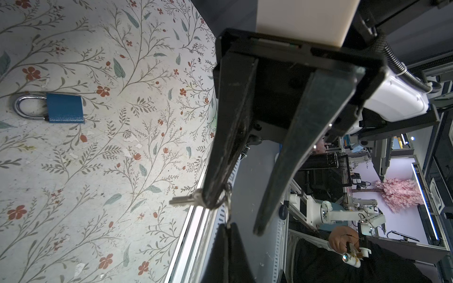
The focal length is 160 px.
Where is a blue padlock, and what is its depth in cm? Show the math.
Pixel: (65, 111)
Edge pixels: (48, 93), (48, 120)
Size in the image = 120 - 93 = 27 px
True size ≈ 3.5 cm
Distance from the camera = focal length × true size / size in the image = 160 × 3.5 / 27 = 20.7 cm
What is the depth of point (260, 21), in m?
0.099
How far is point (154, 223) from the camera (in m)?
0.300
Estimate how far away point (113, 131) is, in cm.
26.9
